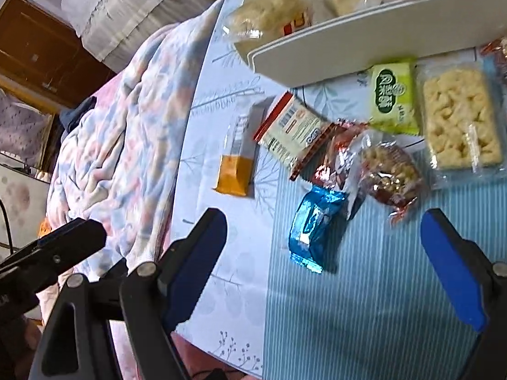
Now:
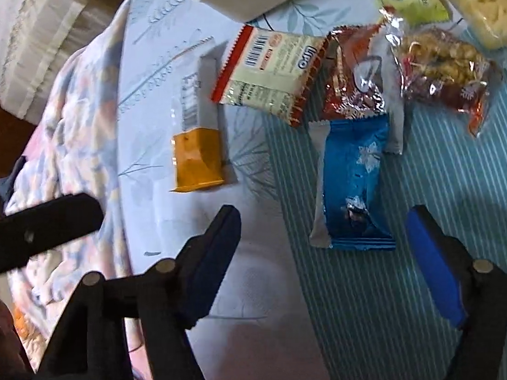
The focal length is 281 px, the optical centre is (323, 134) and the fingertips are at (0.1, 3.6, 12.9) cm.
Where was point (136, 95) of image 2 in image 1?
[206, 107]
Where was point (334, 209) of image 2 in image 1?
[294, 237]
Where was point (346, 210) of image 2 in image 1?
[299, 240]
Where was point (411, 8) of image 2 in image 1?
[390, 121]
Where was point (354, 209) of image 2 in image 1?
[303, 242]
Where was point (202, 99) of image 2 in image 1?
[246, 137]
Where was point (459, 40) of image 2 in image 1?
[406, 160]
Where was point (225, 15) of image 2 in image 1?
[274, 81]
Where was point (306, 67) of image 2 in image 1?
[310, 144]
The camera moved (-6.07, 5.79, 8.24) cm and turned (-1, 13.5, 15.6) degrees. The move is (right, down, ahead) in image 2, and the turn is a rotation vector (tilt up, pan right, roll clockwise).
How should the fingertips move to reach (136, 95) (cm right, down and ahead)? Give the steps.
Match in image 1: (206, 107)
Lens distortion: too large to triangulate
Depth by eye: about 26.5 cm
Right of the camera: about -21.2 cm
Down from the camera: about -4.5 cm
From the fingertips = (right, down, depth) - fingertips = (-21.2, -4.5, 26.5) - (0.1, 3.6, 12.9) = (-21.3, -8.1, 13.6) cm
If I closed now, would that point be between the fingertips? no
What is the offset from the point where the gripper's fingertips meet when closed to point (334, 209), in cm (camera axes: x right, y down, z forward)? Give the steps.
Match in image 1: (294, 237)
Lens distortion: small
With the camera's turn undone = (294, 237) rotated by (1, -13.5, -15.6) degrees = (255, 249)
Parallax in x = 255 - 334 = -79 px
Pixels from centre = 255 - 323 = -68 px
Depth = (focal length * move right - pixels from centre * move ahead) / parallax = (281 * (-6.07) - (-68) * 8.24) / (-79) = (-1705.67 - (-560.32)) / (-79) = -1145.35 / (-79) = 14.5 cm
Right of the camera = (x - centre x) * depth / focal length = (334 - 323) * 14.5 / 281 = 0.6 cm
Down from the camera = (y - centre y) * depth / focal length = (209 - 134) * 14.5 / 281 = 3.9 cm
From the fingertips = (right, down, depth) - fingertips = (0.6, 3.9, 14.5) - (0.1, 3.6, 12.9) = (0.5, 0.3, 1.6) cm
If I closed now, would that point be between the fingertips? no
